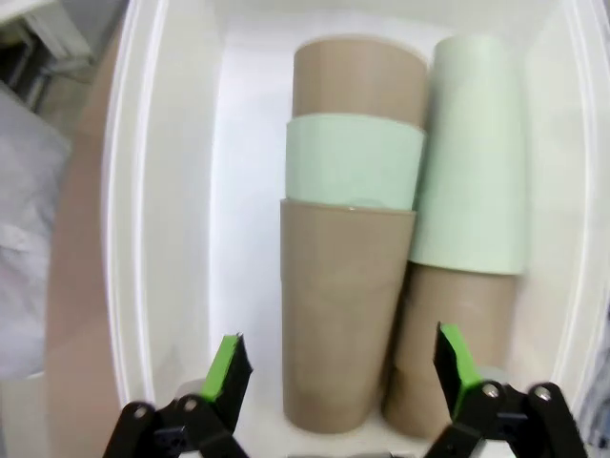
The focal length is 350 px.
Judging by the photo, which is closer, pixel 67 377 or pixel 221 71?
pixel 221 71

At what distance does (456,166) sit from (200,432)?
0.630 ft

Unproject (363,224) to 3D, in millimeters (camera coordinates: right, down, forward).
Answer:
(31, -6, 182)

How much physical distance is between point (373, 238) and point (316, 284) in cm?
4.1

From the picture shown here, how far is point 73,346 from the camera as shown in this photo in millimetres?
335

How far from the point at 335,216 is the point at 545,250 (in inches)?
6.20

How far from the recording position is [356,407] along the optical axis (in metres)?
0.214

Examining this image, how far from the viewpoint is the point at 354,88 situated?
0.172 metres

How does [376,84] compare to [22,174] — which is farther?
[22,174]

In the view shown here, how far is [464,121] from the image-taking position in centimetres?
19.3

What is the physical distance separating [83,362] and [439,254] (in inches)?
15.54

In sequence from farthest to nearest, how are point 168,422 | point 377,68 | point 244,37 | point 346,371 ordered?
point 244,37, point 346,371, point 377,68, point 168,422

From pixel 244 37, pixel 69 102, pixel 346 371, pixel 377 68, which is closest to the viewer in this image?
pixel 377 68

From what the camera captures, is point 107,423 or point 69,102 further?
point 69,102

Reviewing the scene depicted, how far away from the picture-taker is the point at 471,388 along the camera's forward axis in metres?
0.091

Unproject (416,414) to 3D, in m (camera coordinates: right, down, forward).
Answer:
(0.076, 0.123, 0.208)

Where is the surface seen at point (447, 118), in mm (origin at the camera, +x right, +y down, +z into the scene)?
(91, -74, 200)

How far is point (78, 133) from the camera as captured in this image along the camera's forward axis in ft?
1.305

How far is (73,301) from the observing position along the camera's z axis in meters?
0.348

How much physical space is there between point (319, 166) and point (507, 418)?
0.485ft

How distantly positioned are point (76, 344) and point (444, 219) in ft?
1.340

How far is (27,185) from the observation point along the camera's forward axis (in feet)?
1.161

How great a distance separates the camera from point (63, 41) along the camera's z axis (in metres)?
1.357
